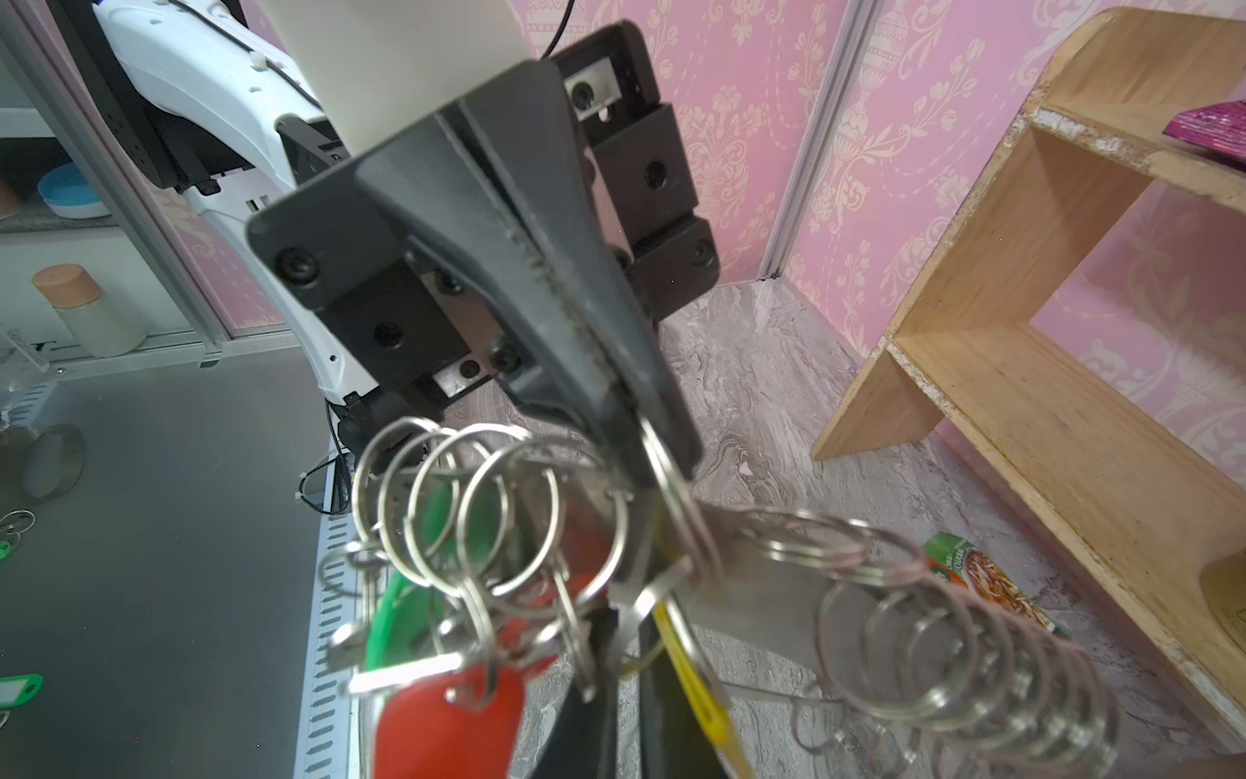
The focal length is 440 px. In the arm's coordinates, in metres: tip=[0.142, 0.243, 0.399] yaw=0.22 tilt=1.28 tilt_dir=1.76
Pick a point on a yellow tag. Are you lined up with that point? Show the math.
Yellow tag: at (711, 715)
Spot straight below the gripper: (621, 629)
Offset right in the picture ≈ 0.009 m
Offset up in the picture ≈ -0.019 m
Picture right, in the arm's axes = (cos(yaw), sin(yaw)) = (cos(0.22), sin(0.22)) = (0.976, 0.218)
Picture up, in the arm's axes = (-sin(yaw), cos(yaw)) = (-0.218, 0.976)
Move = offset right × picture right + offset up × picture up = 0.009 × (0.976, 0.218) + (-0.019) × (-0.218, 0.976) = (0.013, -0.017) m
Target = tip + move = (0.142, 0.243) + (0.013, -0.017) = (0.155, 0.226) m
Distance to move = √(0.013² + (-0.017)²) = 0.021 m
Lined up (within 0.02 m)? 0.021 ≥ 0.02, so no
